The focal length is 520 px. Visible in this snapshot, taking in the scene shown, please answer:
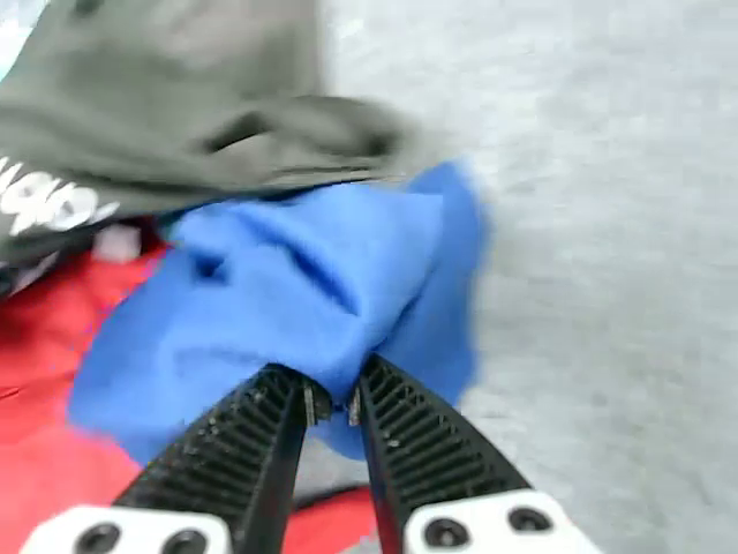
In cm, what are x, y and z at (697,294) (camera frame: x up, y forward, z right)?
(-1.2, 28.4, 18.5)

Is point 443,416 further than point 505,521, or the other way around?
point 443,416

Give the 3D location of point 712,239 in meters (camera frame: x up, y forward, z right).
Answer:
(0.018, 0.287, 0.195)

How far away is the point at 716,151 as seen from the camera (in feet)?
0.964

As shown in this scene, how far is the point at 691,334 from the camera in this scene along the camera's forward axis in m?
0.283

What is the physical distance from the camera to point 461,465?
0.089 meters

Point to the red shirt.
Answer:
(53,382)

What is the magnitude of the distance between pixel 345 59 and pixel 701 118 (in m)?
0.205

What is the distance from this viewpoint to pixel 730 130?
29.4cm

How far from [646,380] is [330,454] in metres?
0.174

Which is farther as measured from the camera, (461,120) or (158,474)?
(461,120)

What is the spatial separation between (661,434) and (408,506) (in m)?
0.254

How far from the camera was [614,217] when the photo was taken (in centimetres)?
29.3

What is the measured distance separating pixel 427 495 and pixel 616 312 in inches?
9.51

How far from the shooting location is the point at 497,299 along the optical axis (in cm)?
29.3

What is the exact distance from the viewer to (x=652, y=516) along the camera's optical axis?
0.899 ft

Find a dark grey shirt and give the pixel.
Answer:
(173, 114)

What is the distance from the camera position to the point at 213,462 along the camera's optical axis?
89 mm

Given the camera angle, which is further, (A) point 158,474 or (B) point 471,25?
(B) point 471,25

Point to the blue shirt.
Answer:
(290, 290)
